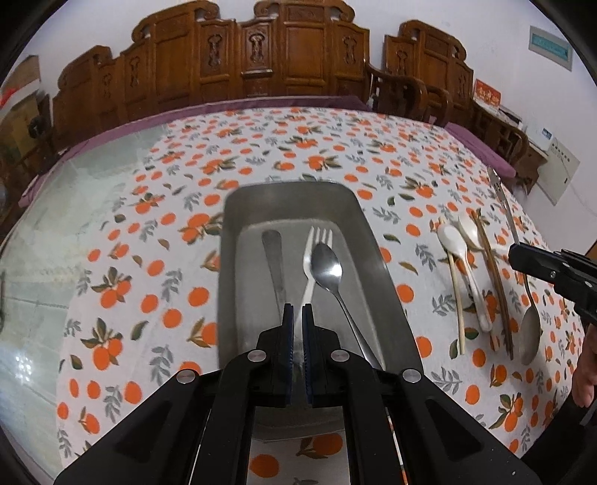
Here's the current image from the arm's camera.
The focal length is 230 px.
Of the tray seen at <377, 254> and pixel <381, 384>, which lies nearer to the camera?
pixel <381, 384>
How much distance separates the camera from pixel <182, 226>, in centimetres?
25.0 cm
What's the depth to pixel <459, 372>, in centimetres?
15.6 cm
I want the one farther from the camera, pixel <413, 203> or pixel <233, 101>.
pixel <233, 101>
